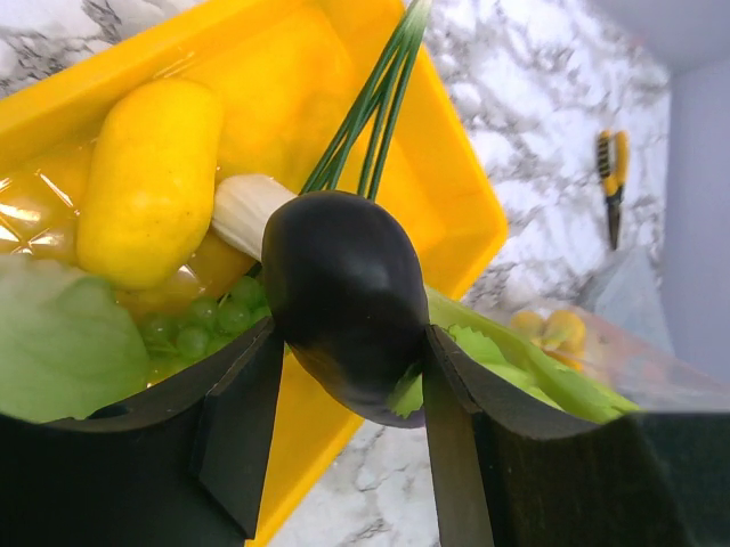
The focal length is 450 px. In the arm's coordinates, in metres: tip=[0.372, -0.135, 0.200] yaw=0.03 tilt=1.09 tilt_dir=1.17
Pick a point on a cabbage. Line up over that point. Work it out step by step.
Cabbage: pixel (74, 358)
Where the gripper would land: (348, 335)
Offset right in the image ≈ -0.069 m
Offset up in the image ≈ -0.011 m
Image right, in the arm's axes = (cos(yaw), sin(yaw)) = (cos(0.03), sin(0.03)) = (1.000, 0.030)
Image up, in the arm's axes = (-sin(yaw), cos(yaw)) = (-0.030, 1.000)
Move = offset right × image right + offset up × image up = -0.069 × (1.000, 0.030) + (-0.011) × (-0.030, 1.000) = (-0.069, -0.013) m
New position = tip + move = (0.372, -0.135) + (-0.069, -0.013) = (0.303, -0.148) m
Distance to move = √((-0.069)² + (-0.013)²) = 0.070 m
Already lined up (within 0.02 m)? 0.070 ≥ 0.02, so no
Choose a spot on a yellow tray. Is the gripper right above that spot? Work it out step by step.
Yellow tray: pixel (288, 63)
Where the gripper would land: (348, 335)
Offset right in the image ≈ 0.059 m (measured parallel to the ground, though from here the point appears left of the landing spot)
Offset up in the image ≈ 0.183 m
Image right, in the arm's axes = (cos(yaw), sin(yaw)) = (cos(0.03), sin(0.03)) = (1.000, 0.030)
Image up, in the arm's axes = (-sin(yaw), cos(yaw)) = (-0.030, 1.000)
Move = offset right × image right + offset up × image up = 0.059 × (1.000, 0.030) + 0.183 × (-0.030, 1.000) = (0.054, 0.185) m
New position = tip + move = (0.372, -0.135) + (0.054, 0.185) = (0.426, 0.050) m
Distance to move = √(0.054² + 0.185²) = 0.193 m
Lined up (within 0.02 m)? 0.193 ≥ 0.02, so no
